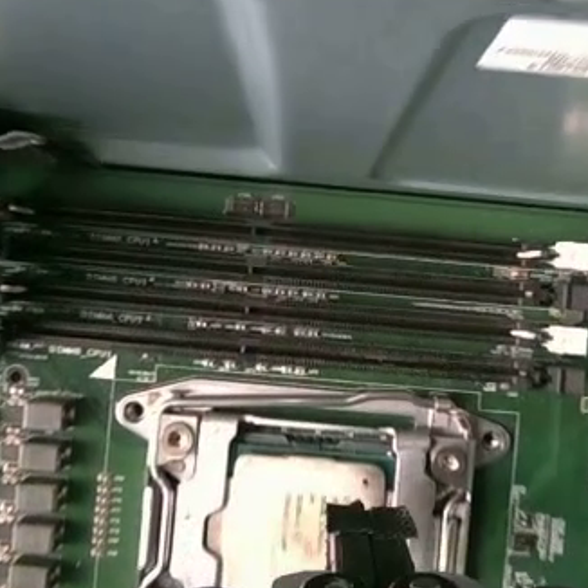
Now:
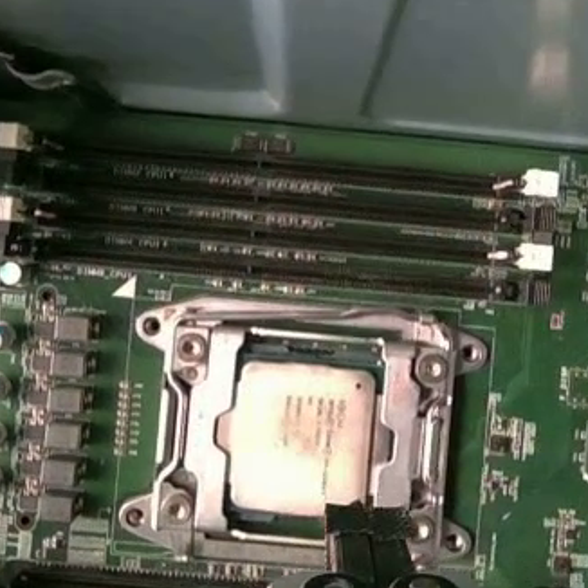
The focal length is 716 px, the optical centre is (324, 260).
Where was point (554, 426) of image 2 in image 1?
[585, 522]
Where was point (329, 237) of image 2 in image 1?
[333, 311]
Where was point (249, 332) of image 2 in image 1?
[243, 421]
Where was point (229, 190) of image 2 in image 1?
[220, 259]
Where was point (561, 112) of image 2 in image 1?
out of view
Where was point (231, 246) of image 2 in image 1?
[223, 321]
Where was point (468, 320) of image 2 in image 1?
[488, 403]
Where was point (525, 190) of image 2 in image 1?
[555, 262]
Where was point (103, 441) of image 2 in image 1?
[80, 540]
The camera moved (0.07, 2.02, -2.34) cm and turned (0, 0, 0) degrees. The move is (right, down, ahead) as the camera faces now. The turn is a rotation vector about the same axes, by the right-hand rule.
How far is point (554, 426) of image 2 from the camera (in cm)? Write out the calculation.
In image 1: (585, 522)
Lens distortion: small
Without the rotation = (585, 522) rotated by (0, 0, 0) degrees = (585, 522)
Disparity in y = 522 − 426 = 96 px
Pixels from centre = 522 − 260 = 262 px
Depth = (focal length × move down − pixels from centre × move ahead) ÷ disparity = (716 × 2.02 − 262 × (-2.34)) ÷ 96 = (1446.32 − (-613.08)) ÷ 96 = 2059.4 ÷ 96 = 21.5 cm
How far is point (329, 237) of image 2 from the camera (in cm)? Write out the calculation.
In image 1: (333, 311)
Lens distortion: small
Without the rotation = (333, 311) rotated by (0, 0, 0) degrees = (333, 311)
Disparity in y = 311 − 237 = 74 px
Pixels from centre = 311 − 260 = 51 px
Depth = (focal length × move down − pixels from centre × move ahead) ÷ disparity = (716 × 2.02 − 51 × (-2.34)) ÷ 74 = (1446.32 − (-119.34)) ÷ 74 = 1565.66 ÷ 74 = 21.2 cm
